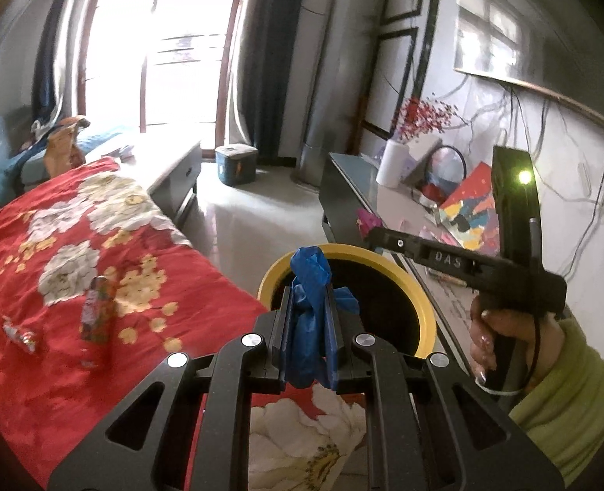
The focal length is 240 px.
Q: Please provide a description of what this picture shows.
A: The picture shows a room with a red floral cover in the left foreground, a yellow-rimmed black bin, a long cabinet beneath a wall-mounted screen, and a black gripper holding a crumpled blue item, while a hand on the right holds another black device.
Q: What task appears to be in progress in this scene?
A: A crumpled blue item appears to be in the process of being placed into a bin with a gripper.
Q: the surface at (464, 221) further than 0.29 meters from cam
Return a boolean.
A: true
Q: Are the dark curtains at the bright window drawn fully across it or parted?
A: The dark curtains are parted, leaving the bright window uncovered between them.
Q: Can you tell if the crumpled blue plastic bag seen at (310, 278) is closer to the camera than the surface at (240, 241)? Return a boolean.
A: true
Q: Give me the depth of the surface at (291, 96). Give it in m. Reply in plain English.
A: The camera depth at the surface at (291, 96) is 1.67 meters.
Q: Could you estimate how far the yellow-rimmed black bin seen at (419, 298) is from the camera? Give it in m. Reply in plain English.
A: The range from the camera to the yellow-rimmed black bin seen at (419, 298) is 0.36 meters.
